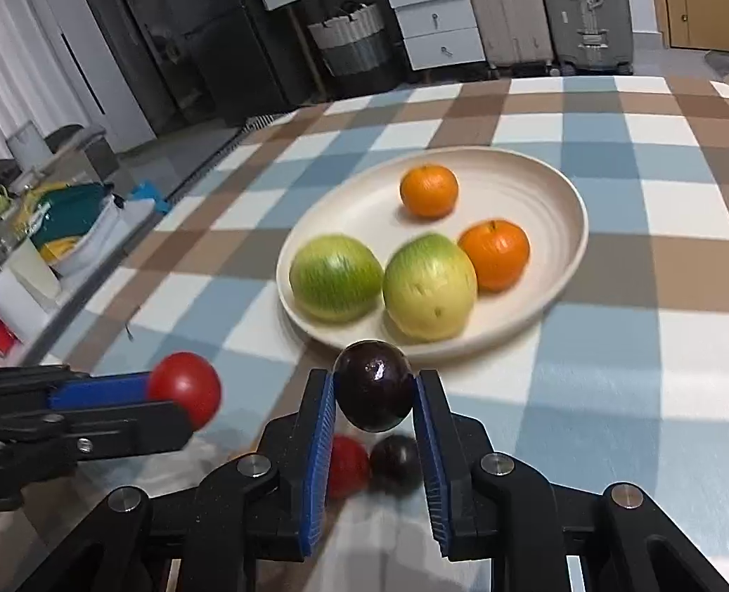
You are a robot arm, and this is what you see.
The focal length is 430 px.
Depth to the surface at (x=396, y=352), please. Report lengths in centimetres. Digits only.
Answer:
12.4
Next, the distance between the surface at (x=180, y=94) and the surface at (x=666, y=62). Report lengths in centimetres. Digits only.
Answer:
280.3
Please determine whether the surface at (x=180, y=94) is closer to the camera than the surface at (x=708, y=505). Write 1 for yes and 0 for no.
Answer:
0
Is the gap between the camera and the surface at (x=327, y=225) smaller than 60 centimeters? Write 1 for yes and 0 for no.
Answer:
1
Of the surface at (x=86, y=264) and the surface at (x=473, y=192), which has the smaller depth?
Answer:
surface at (x=473, y=192)
